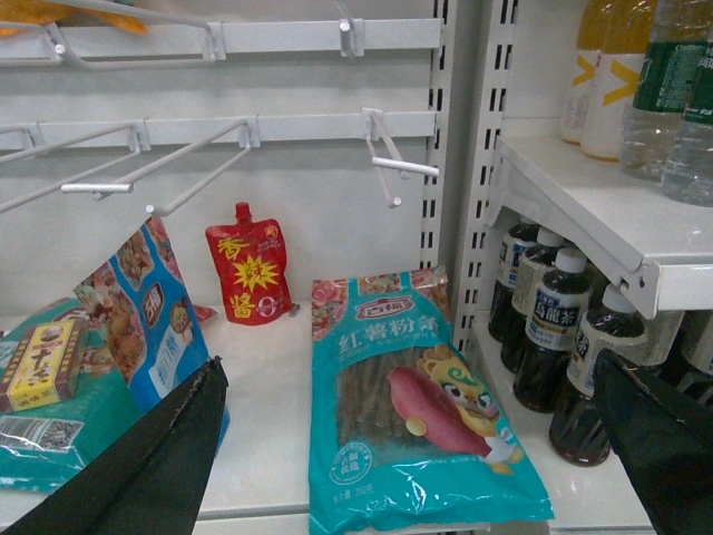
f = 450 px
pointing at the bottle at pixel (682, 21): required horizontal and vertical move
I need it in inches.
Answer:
10.0 right and 2.6 up
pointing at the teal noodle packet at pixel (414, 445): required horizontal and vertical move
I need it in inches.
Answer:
1.4 right and 10.5 down
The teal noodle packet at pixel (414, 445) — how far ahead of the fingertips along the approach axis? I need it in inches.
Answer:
7.7
